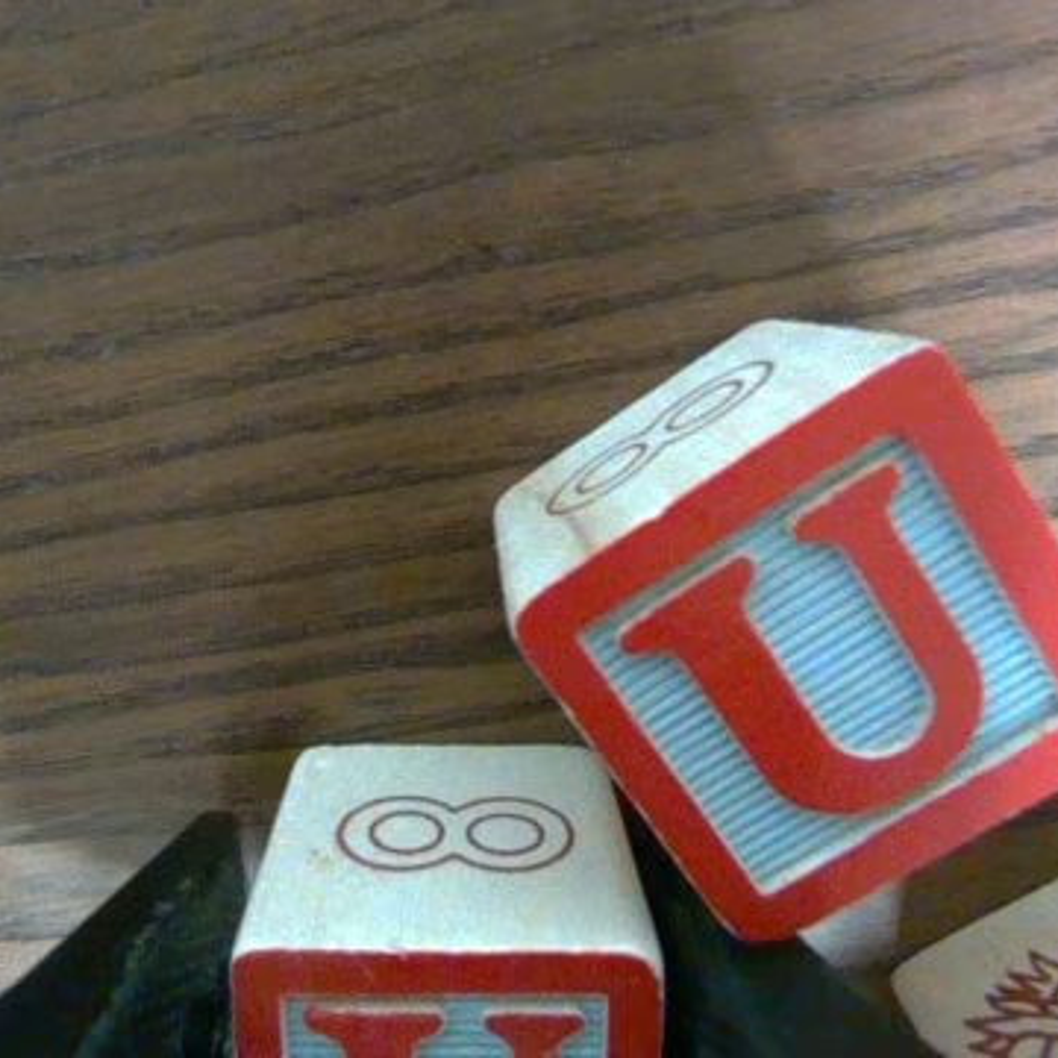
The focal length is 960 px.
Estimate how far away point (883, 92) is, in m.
0.077
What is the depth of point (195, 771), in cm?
9.5
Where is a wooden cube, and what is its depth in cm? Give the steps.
Location: (451, 930)
Edge pixels: (251, 902), (642, 902)
Apparent size = 642 - 251 = 391 px
True size: about 2.9 cm
Distance from the camera = focal length * true size / apparent size = 960 * 2.9 / 391 = 7.1 cm
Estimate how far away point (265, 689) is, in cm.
9.3
